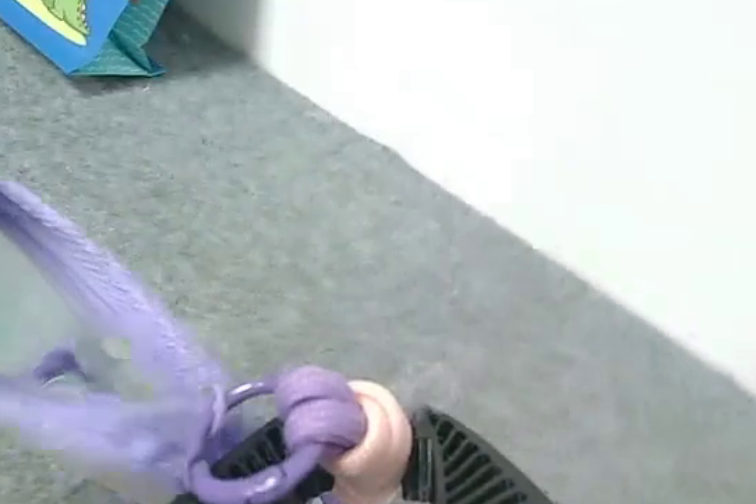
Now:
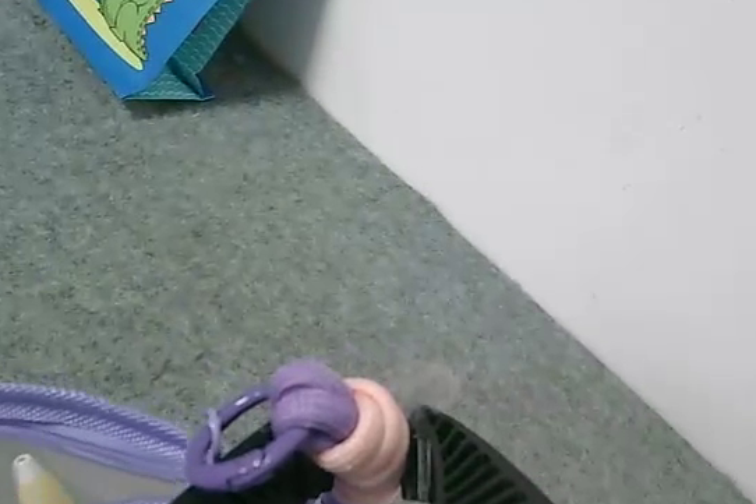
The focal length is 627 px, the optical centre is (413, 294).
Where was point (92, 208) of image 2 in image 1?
[49, 178]
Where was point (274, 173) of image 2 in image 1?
[232, 135]
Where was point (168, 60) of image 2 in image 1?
[110, 34]
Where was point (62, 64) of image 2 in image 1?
[4, 54]
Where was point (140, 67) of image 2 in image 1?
[83, 42]
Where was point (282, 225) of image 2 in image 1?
[246, 180]
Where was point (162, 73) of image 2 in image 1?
[106, 48]
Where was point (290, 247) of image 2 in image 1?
[257, 199]
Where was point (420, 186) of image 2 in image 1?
[381, 136]
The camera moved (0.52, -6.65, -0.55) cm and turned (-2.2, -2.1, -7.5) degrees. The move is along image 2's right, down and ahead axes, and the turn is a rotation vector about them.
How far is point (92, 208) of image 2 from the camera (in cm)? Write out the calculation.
Match in image 1: (49, 178)
Lens distortion: small
Corrected for the turn = (49, 178) rotated by (2.2, 2.1, 7.5) degrees = (95, 111)
Shift in y = 111 - 208 = -97 px
Pixels from centre = 111 - 294 = -183 px
Depth = (focal length · move down - pixels from centre · move ahead) / shift = (627 · (-6.65) - (-183) · (-0.55)) / (-97) = (-4169.55 - 100.65) / (-97) = -4270.2 / (-97) = 44.0 cm
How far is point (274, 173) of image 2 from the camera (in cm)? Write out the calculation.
Match in image 1: (232, 135)
Lens distortion: small
Corrected for the turn = (232, 135) rotated by (2.2, 2.1, 7.5) degrees = (279, 90)
Shift in y = 90 - 173 = -83 px
Pixels from centre = 90 - 294 = -204 px
Depth = (focal length · move down - pixels from centre · move ahead) / shift = (627 · (-6.65) - (-204) · (-0.55)) / (-83) = (-4169.55 - 112.2) / (-83) = -4281.75 / (-83) = 51.6 cm
